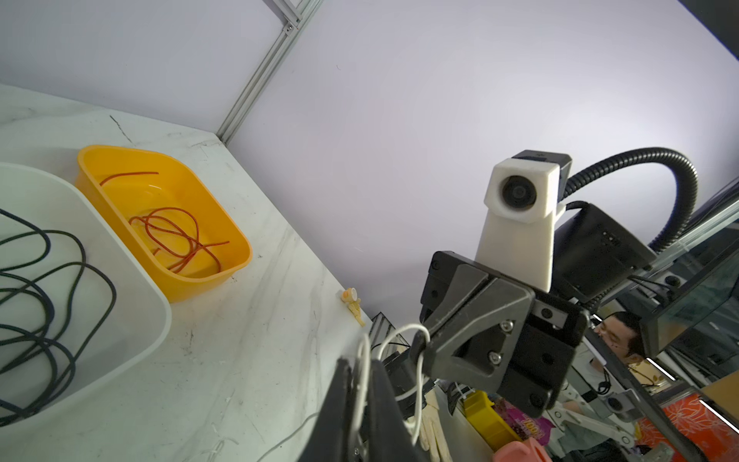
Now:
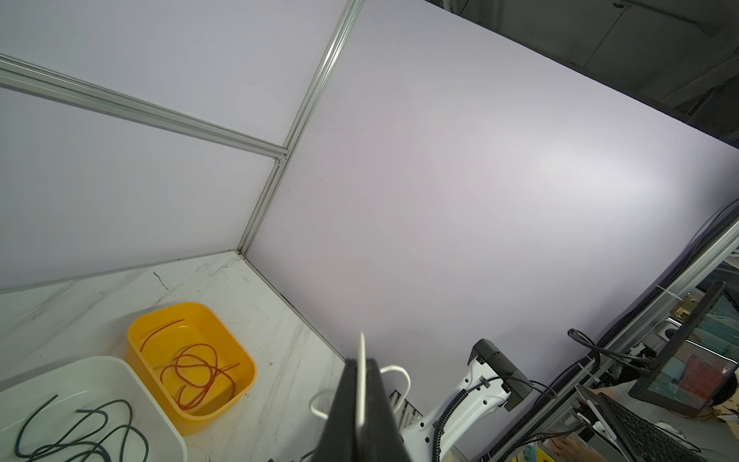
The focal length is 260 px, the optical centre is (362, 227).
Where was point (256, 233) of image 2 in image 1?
[243, 120]
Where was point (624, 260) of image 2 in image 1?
[645, 208]
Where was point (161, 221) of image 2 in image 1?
[126, 46]
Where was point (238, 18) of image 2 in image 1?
out of view
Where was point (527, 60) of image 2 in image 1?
out of view
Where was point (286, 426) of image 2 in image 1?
[278, 319]
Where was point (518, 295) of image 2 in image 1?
hidden
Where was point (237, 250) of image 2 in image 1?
[217, 134]
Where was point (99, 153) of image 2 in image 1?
out of view
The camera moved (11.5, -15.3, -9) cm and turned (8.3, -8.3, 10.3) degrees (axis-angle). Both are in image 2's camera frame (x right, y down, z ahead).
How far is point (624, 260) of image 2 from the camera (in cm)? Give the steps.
Same point in image 1: (645, 208)
Lens distortion: small
Corrected for the turn = (645, 208) rotated by (-8.3, 8.3, -10.3) degrees = (731, 182)
Parallax in x = 731 − 624 = 107 px
Pixels from centre = 731 − 362 = 369 px
Depth = (focal length × move right − pixels from centre × move ahead) / parallax = (260 × 11.5 − 369 × (-9)) / 107 = (2990 − (-3321)) / 107 = 6311 / 107 = 59.0 cm
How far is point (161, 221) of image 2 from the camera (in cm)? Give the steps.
Same point in image 1: (126, 46)
Lens distortion: small, but non-square pixels can throw off triangulation
Depth by eye ≈ 68.5 cm
